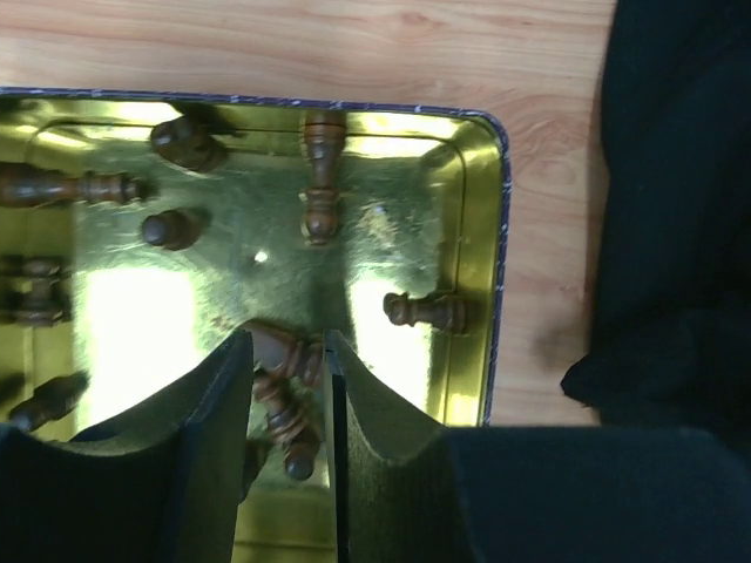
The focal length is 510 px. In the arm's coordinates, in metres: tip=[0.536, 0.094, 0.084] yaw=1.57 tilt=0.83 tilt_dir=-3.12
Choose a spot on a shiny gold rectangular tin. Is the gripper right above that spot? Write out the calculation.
Shiny gold rectangular tin: pixel (160, 302)
Going straight down, the gripper lands at: (294, 322)
Error right in the image ≈ -0.054 m
Error up in the image ≈ 0.008 m
Image right, in the arm's axes = (cos(yaw), sin(yaw)) = (cos(1.57), sin(1.57)) = (0.001, 1.000)
Image up, in the arm's axes = (-sin(yaw), cos(yaw)) = (-1.000, 0.001)
Move = error right × image right + error up × image up = -0.054 × (0.001, 1.000) + 0.008 × (-1.000, 0.001) = (-0.008, -0.054) m
Goal = tip + move = (0.536, 0.094) + (-0.008, -0.054) = (0.528, 0.040) m
Length of the move = √((-0.008)² + (-0.054)²) = 0.055 m
Lined up (within 0.02 m)? 0.055 ≥ 0.02, so no
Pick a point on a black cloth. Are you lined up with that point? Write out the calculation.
Black cloth: pixel (696, 363)
Going straight down, the gripper lands at: (294, 322)
Error right in the image ≈ 0.133 m
Error up in the image ≈ -0.008 m
Image right, in the arm's axes = (cos(yaw), sin(yaw)) = (cos(1.57), sin(1.57)) = (0.001, 1.000)
Image up, in the arm's axes = (-sin(yaw), cos(yaw)) = (-1.000, 0.001)
Move = error right × image right + error up × image up = 0.133 × (0.001, 1.000) + (-0.008) × (-1.000, 0.001) = (0.008, 0.133) m
Goal = tip + move = (0.536, 0.094) + (0.008, 0.133) = (0.544, 0.227) m
Length of the move = √(0.008² + 0.133²) = 0.133 m
Lined up (within 0.02 m)? 0.133 ≥ 0.02, so no
